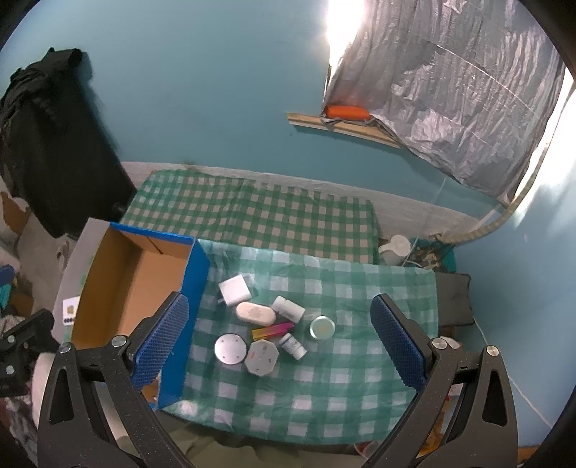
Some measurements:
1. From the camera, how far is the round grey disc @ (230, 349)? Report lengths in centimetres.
Its depth is about 34.8 centimetres.
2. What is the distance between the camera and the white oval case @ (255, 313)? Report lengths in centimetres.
About 38.6 centimetres from the camera.
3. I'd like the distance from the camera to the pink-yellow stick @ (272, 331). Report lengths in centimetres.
Roughly 38.2 centimetres from the viewpoint.
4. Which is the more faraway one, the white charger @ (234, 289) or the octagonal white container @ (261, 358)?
The white charger is further.
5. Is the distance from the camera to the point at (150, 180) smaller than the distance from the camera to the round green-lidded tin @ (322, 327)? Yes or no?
no
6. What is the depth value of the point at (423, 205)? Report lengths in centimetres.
Roughly 91.3 centimetres.
